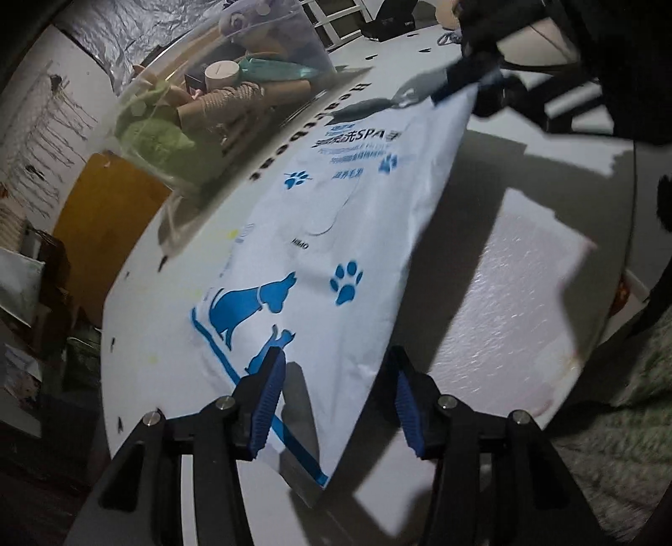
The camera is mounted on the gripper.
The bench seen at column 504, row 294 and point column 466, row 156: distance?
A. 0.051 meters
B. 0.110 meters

B

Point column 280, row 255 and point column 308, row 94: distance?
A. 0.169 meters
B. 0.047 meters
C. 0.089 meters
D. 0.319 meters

D

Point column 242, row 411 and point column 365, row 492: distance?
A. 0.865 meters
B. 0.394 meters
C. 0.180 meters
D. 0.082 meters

D

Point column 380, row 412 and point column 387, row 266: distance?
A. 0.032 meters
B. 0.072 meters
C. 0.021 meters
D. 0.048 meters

B

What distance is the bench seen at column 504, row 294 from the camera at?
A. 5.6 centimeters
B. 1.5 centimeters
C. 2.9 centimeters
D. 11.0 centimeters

D

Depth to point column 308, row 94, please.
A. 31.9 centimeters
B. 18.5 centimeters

A

